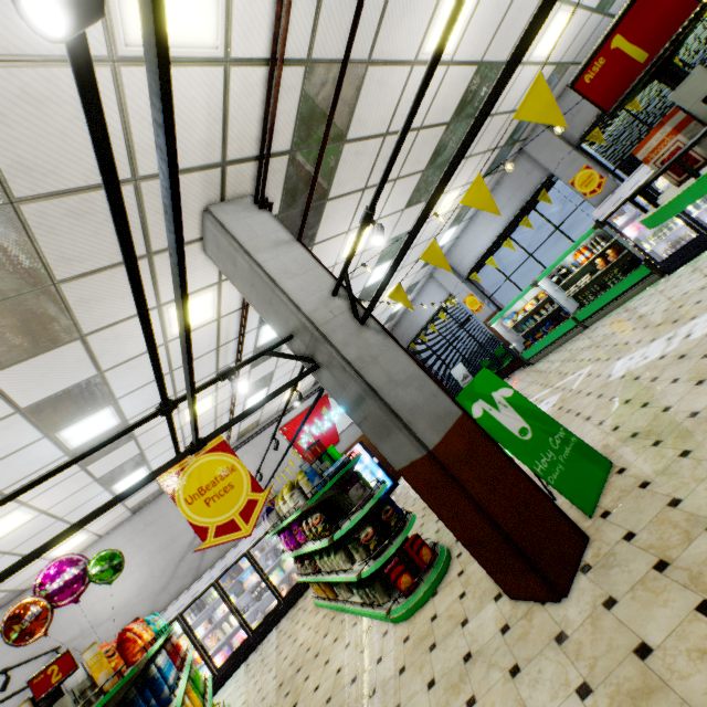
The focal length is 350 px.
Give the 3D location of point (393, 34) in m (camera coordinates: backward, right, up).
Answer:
(-3.88, 0.44, 3.50)

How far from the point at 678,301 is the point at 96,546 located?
15017mm

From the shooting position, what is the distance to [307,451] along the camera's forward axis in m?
5.36

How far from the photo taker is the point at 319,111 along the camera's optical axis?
13.0ft

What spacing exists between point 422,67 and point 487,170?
5711mm

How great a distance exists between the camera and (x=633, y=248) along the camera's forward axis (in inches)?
367

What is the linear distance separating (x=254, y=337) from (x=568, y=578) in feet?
20.0

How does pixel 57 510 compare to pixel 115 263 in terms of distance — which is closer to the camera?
pixel 115 263

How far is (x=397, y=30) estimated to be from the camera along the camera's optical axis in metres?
3.87

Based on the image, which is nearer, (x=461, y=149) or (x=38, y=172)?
(x=461, y=149)

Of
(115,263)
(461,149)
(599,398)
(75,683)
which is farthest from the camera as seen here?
(599,398)

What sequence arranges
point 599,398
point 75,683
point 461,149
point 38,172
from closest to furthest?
1. point 461,149
2. point 38,172
3. point 75,683
4. point 599,398

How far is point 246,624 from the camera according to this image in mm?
9352

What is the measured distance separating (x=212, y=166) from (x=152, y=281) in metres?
1.51

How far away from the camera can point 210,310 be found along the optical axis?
17.7 feet

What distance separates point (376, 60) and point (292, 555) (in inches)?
323

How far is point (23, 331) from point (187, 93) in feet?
8.97

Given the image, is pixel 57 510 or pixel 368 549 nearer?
pixel 368 549

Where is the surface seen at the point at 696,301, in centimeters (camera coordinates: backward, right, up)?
(-587, 570, 87)

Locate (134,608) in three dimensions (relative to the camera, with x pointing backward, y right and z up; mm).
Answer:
(-9492, -5888, -6837)

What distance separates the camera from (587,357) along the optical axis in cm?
800

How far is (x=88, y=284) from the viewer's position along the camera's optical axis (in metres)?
3.56

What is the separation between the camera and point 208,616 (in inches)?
382
